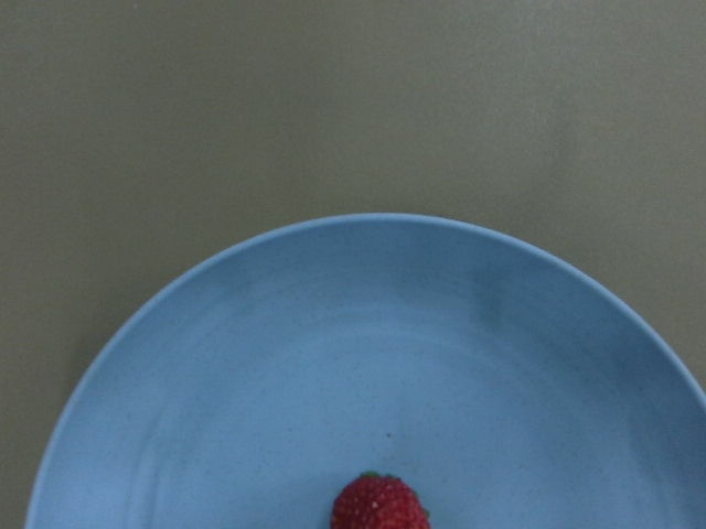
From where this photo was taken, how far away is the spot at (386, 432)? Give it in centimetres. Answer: Roughly 18 cm.
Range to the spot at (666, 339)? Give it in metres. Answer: Roughly 0.18 m.
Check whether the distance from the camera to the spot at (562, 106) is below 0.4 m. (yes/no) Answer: Yes.
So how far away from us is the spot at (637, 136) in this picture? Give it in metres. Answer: Roughly 0.19 m.
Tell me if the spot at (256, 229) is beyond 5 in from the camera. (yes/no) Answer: Yes.
